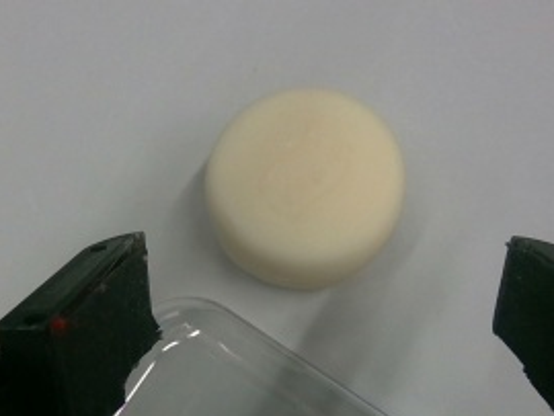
[request] For a 10cm opening, is the cream round foam puck narrow enough?
A) Yes
B) No
[reply] A) Yes
[request] distance camera the cream round foam puck
A) 23.5cm
B) 14.0cm
[reply] B) 14.0cm
